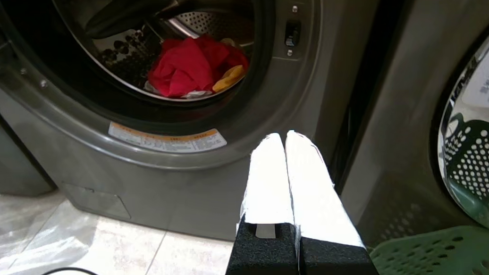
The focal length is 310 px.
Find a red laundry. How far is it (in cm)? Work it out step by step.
Location: (195, 60)
Opposite edges: (193, 38), (200, 90)
Apparent size = sqrt((200 - 193)^2 + (90 - 38)^2) = 52 px
True size ≈ 10.1 cm
Depth = focal length * true size / apparent size = 310 * 10.1 / 52 = 60.2 cm
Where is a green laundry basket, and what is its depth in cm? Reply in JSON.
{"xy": [456, 272], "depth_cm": 57.0}
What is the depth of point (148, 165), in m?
0.59
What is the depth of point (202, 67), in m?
0.60
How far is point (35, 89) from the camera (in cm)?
54.8
